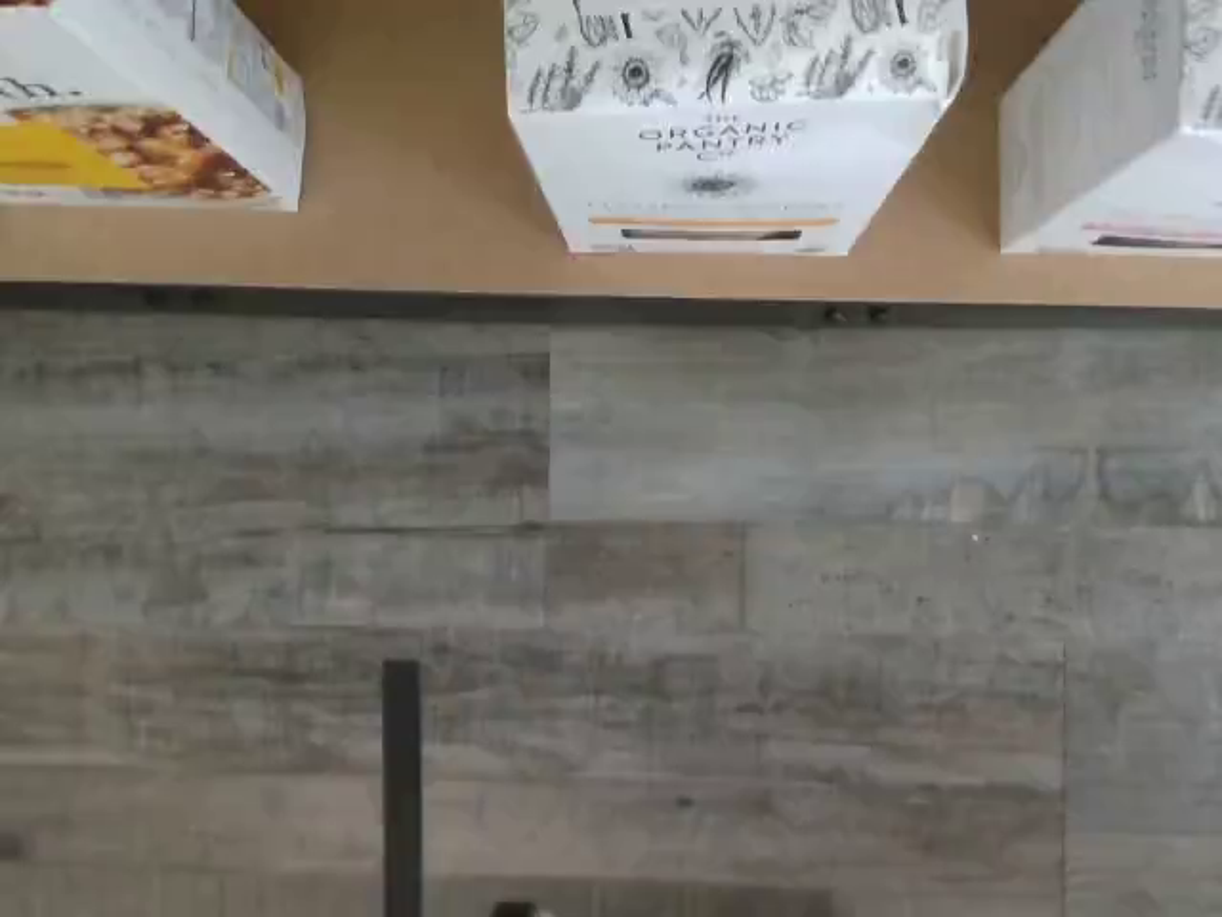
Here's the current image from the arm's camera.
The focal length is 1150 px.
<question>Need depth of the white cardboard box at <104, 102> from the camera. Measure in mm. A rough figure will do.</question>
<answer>361</answer>
